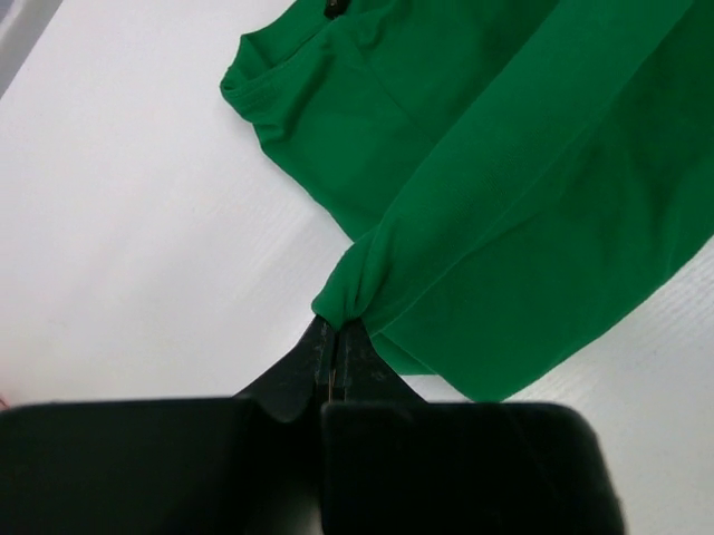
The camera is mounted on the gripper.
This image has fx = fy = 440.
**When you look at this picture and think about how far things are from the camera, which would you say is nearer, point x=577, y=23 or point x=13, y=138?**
Point x=577, y=23.

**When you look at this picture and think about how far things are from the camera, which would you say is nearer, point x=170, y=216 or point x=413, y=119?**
Point x=413, y=119.

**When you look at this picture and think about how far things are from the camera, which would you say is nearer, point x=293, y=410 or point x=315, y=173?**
Point x=293, y=410.

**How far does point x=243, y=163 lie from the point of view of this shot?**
275 mm.

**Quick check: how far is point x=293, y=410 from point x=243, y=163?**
233 mm.

